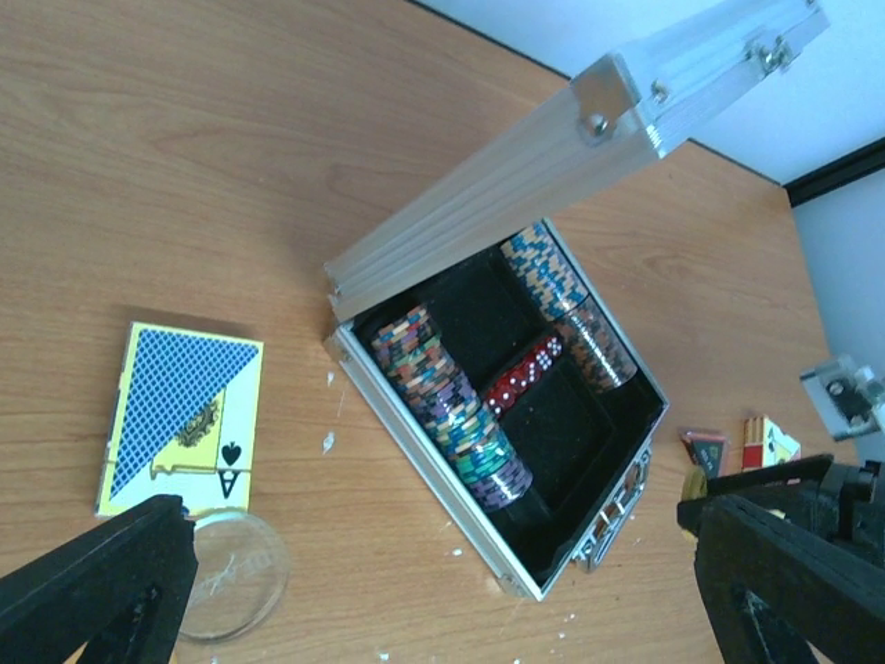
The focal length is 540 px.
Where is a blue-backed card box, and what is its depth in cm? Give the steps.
Location: (180, 415)
Edges: (114, 418), (254, 439)
Span in the image = √((254 − 114)² + (439 − 418)²) = 142 px
True span ≈ 6.5 cm
Distance = focal length × true span / span in the image = 540 × 6.5 / 142 = 24.7 cm
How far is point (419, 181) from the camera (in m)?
0.414
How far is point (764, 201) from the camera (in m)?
0.725
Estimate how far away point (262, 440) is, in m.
0.299
